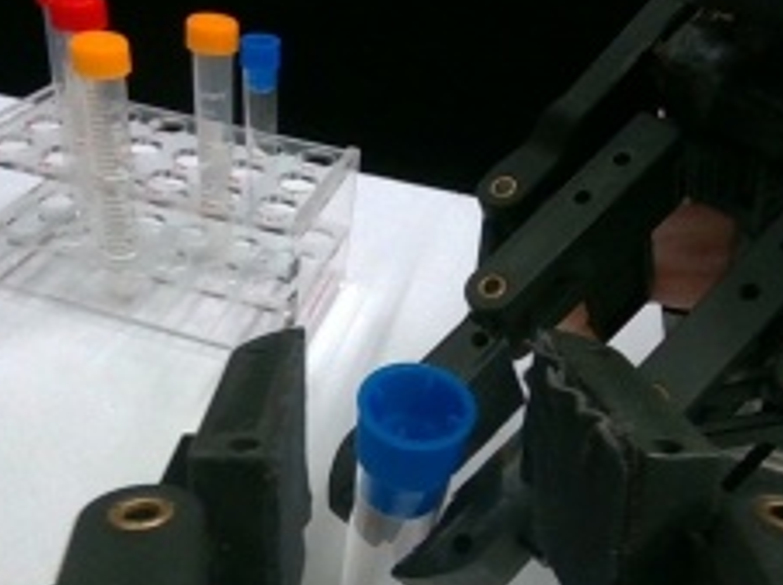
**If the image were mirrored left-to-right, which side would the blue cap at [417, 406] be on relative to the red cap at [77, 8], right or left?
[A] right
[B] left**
[B] left

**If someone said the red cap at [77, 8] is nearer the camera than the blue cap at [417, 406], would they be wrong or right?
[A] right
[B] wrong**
[B] wrong

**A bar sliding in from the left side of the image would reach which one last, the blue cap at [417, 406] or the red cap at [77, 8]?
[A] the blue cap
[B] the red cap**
[A] the blue cap

